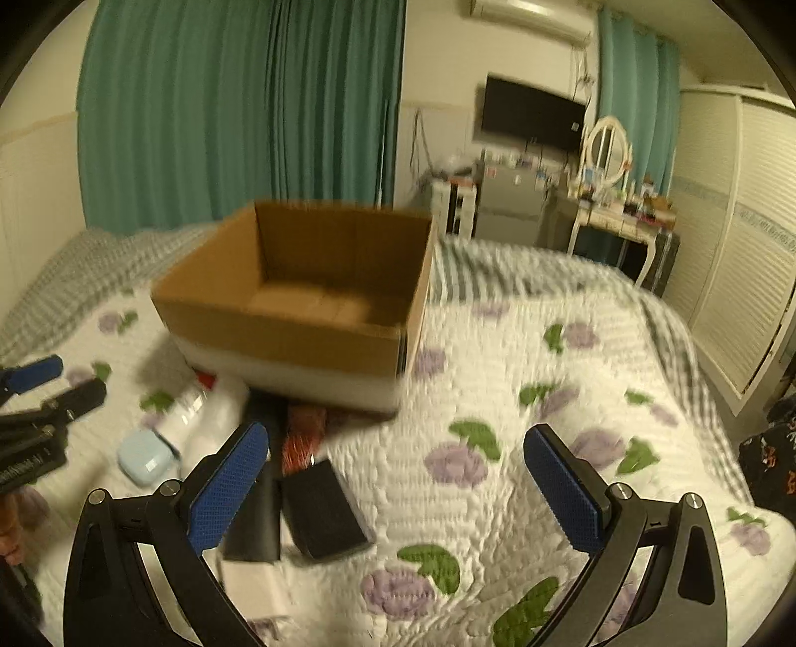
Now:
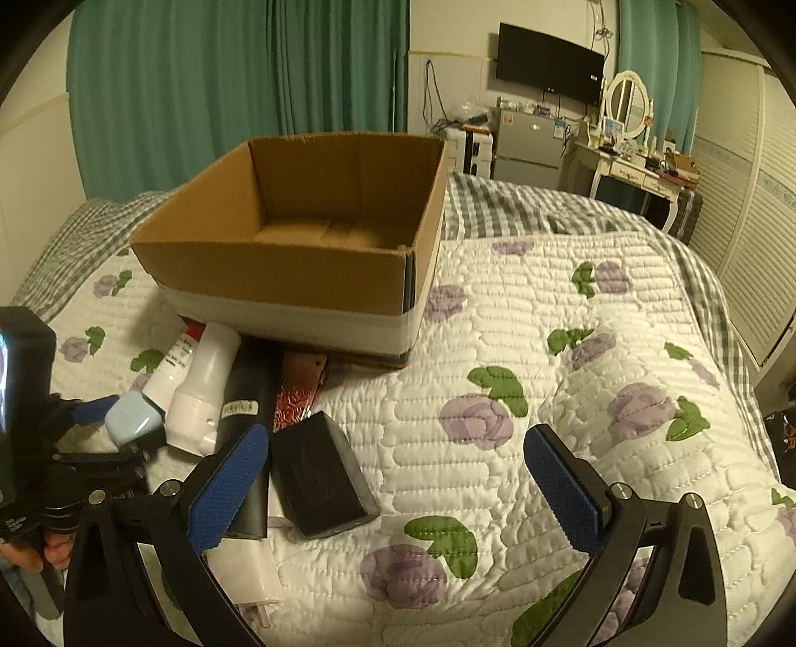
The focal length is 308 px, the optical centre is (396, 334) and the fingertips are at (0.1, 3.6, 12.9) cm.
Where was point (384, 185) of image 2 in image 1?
[377, 257]
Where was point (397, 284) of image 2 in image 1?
[391, 355]
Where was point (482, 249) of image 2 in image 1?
[462, 313]
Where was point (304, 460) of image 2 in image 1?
[309, 497]
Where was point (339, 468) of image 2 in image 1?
[340, 503]
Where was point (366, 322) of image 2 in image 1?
[363, 383]
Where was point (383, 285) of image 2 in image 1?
[378, 355]
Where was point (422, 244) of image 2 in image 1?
[413, 319]
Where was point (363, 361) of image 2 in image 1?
[359, 414]
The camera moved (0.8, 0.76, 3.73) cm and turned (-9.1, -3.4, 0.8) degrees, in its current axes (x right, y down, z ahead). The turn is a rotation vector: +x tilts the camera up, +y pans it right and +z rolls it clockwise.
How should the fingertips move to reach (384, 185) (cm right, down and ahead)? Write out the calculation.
Match in image 1: (377, 257)
Lens distortion: too large to triangulate
Estimated depth: about 28.5 cm
Right of the camera: about -1.3 cm
Down from the camera: about -15.0 cm
Offset = (right, down, depth) - fingertips = (-1.3, -15.0, 28.5) - (0.1, 3.6, 12.9) = (-1.4, -18.6, 15.6) cm
Would closing now pinch that exact spot? no
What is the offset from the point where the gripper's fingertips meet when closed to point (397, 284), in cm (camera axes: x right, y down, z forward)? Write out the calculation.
Match in image 1: (391, 355)
Lens distortion: small
With the camera's turn undone = (391, 355) rotated by (9.1, 3.4, -0.8) degrees = (409, 306)
Disparity in y = 306 - 284 = 22 px
Pixels from centre = 306 - 334 = -28 px
Depth = (focal length * move down - pixels from centre * move ahead) / disparity = (308 * 0.76 - (-28) * 3.73) / 22 = (234.08 - (-104.44)) / 22 = 338.52 / 22 = 15.4 cm
Right of the camera = (x - centre x) * depth / focal length = (397 - 396) * 15.4 / 308 = 0.1 cm
Down from the camera = (y - centre y) * depth / focal length = (284 - 334) * 15.4 / 308 = -2.5 cm
Offset = (right, down, depth) - fingertips = (0.1, -2.5, 15.4) - (0.1, 3.6, 12.9) = (0.0, -6.1, 2.5) cm
Would closing now pinch that exact spot? no
